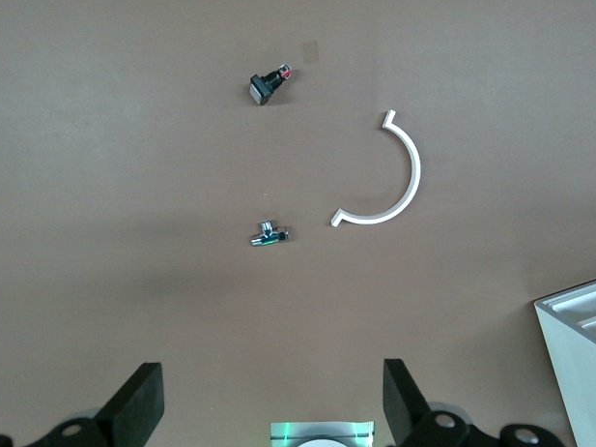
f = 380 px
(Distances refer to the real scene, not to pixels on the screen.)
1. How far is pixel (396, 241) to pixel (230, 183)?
11.2 inches.
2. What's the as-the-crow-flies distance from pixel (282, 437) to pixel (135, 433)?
25.9 inches.
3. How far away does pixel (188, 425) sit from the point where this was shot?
27.3 inches.
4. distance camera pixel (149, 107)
22.6 inches.
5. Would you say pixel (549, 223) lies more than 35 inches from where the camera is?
No.
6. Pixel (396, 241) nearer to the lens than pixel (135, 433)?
No.
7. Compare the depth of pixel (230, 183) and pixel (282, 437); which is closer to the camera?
Pixel (230, 183).
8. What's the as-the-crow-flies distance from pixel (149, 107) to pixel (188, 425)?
22.4 inches.
